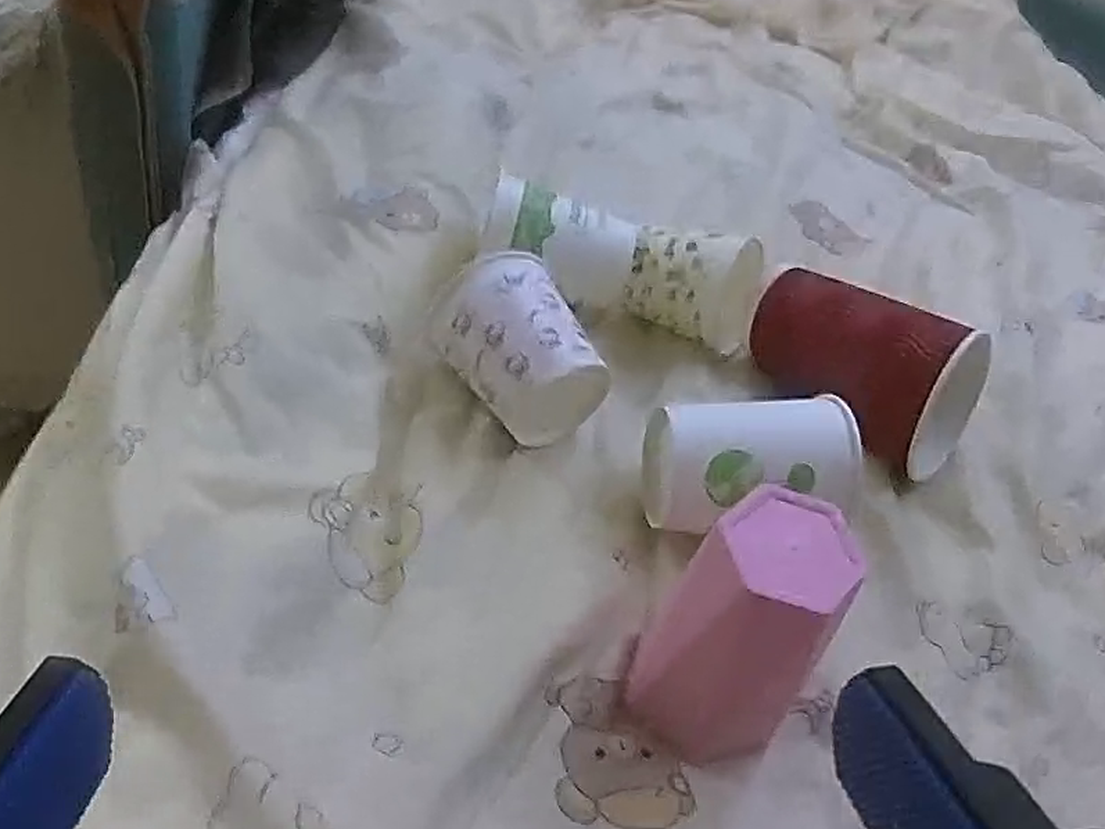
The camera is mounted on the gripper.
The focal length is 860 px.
Asked which side of the pink hexagonal cup seen at (753, 609) the small lilac-print cup seen at (499, 327) is on, which answer would be the truth, right or left? left
With x increasing toward the image's left edge, which of the pink hexagonal cup seen at (753, 609) or the small lilac-print cup seen at (499, 327) has the smaller x? the pink hexagonal cup
If this scene were split into depth-ordered layers for compositing, would the layer for the pink hexagonal cup seen at (753, 609) sit above the layer for the small lilac-print cup seen at (499, 327)? yes
